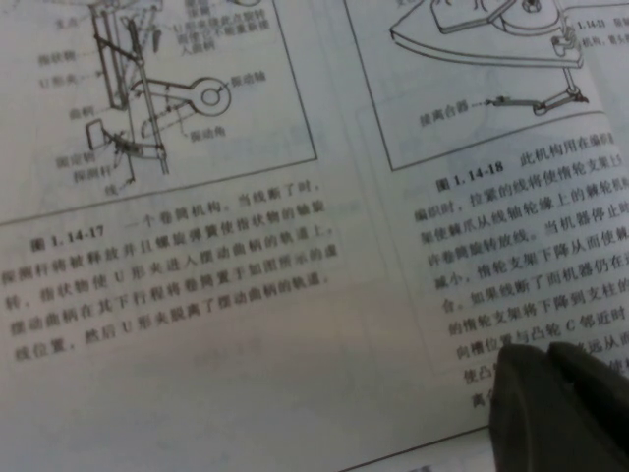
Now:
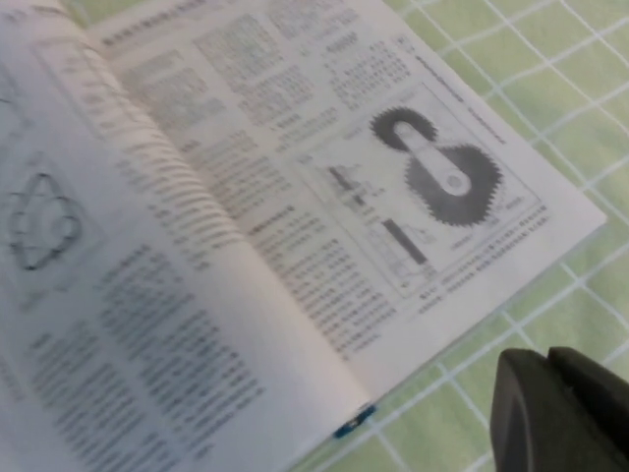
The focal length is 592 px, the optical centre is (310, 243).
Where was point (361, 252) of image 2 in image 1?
out of view
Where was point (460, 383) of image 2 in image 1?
out of view
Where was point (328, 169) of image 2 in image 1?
out of view
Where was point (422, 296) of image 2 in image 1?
out of view
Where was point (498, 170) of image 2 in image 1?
out of view
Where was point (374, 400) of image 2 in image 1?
out of view
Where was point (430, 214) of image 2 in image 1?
out of view
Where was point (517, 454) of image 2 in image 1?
on the gripper
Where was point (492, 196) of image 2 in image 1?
out of view
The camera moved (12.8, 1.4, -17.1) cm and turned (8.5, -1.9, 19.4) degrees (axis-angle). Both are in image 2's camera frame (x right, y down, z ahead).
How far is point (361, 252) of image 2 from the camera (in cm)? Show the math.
In image 1: out of view, so can't triangulate
Estimated depth ≈ 33.2 cm
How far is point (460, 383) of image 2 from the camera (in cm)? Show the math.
In image 1: out of view, so can't triangulate
Estimated depth ≈ 30.6 cm
